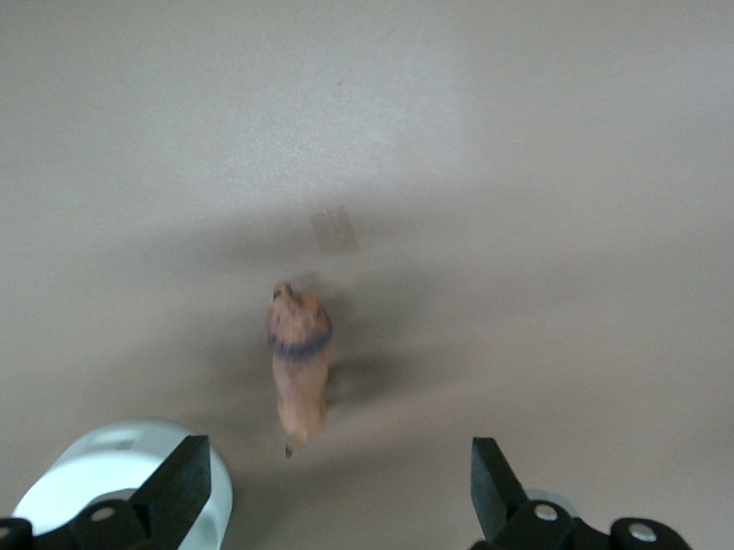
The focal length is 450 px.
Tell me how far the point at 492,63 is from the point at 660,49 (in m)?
0.11

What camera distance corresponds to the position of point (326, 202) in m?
0.28

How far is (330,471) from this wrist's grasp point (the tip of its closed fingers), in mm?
171

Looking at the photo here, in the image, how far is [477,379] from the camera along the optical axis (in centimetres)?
31.5

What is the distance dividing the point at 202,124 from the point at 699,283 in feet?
1.16

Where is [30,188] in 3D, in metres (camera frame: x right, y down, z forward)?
(-0.197, -0.053, 0.255)

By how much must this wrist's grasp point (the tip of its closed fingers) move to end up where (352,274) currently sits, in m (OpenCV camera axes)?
(-0.001, -0.066, 0.124)

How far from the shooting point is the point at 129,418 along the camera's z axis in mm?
291

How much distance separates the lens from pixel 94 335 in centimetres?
27.7

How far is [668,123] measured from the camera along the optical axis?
0.29 m

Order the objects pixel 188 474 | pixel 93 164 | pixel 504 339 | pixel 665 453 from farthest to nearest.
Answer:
pixel 665 453 → pixel 504 339 → pixel 93 164 → pixel 188 474

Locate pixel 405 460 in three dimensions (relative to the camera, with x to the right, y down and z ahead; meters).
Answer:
(0.025, 0.131, 0.322)

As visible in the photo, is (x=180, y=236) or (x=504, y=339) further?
(x=504, y=339)

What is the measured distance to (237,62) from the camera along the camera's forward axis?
253 millimetres

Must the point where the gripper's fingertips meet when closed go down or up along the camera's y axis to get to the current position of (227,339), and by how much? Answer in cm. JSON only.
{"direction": "up", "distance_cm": 2.3}

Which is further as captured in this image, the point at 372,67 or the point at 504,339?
the point at 504,339

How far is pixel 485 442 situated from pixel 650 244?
241 millimetres

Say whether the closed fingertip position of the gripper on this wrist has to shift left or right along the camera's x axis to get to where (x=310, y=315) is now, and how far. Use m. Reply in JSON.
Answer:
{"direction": "left", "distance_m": 0.020}

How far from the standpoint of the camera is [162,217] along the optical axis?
267 mm

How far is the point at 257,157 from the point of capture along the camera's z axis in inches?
10.47

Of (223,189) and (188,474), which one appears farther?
(223,189)

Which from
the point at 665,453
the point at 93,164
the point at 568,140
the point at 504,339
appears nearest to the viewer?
the point at 93,164

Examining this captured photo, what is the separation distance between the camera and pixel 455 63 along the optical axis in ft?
0.88

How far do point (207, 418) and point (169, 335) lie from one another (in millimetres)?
63

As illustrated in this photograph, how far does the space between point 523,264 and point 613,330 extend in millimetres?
88

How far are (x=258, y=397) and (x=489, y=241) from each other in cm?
18.6

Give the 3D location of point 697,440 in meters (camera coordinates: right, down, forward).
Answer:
(0.259, 0.127, 0.349)
